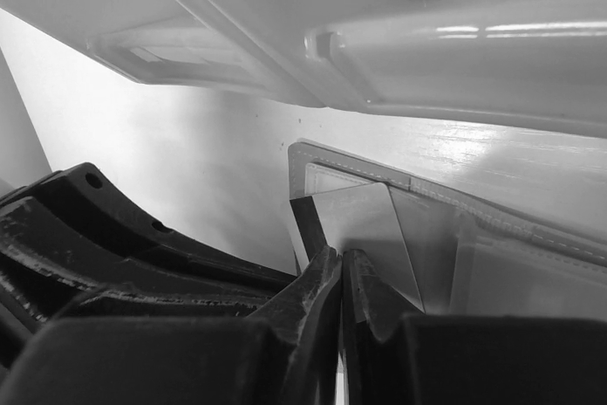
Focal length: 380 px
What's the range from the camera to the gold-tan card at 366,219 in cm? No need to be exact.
14 centimetres
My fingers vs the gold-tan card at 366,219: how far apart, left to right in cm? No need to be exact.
1 centimetre right
